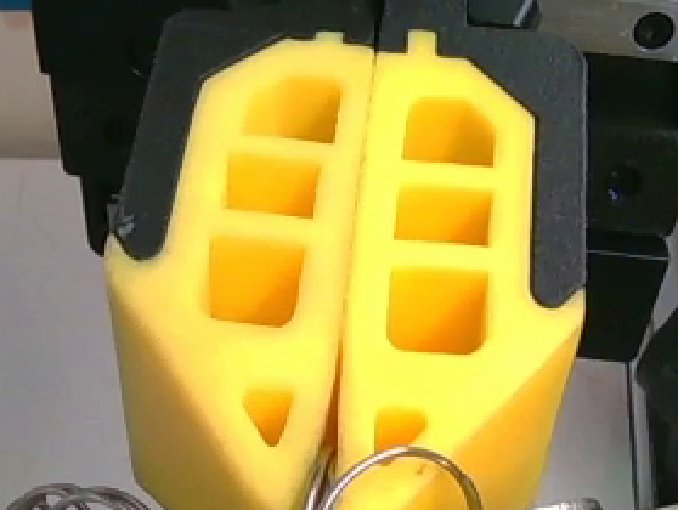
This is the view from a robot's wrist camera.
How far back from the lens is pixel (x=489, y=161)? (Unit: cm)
Approximately 11.1 cm
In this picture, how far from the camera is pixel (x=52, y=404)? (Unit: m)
Approximately 0.666 m
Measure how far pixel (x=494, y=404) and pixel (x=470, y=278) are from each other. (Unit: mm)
Approximately 15 mm
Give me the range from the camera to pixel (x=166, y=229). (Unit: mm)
Approximately 102 mm
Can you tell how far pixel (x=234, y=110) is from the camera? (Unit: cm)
Approximately 11.1 cm
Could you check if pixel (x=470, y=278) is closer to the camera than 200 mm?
Yep
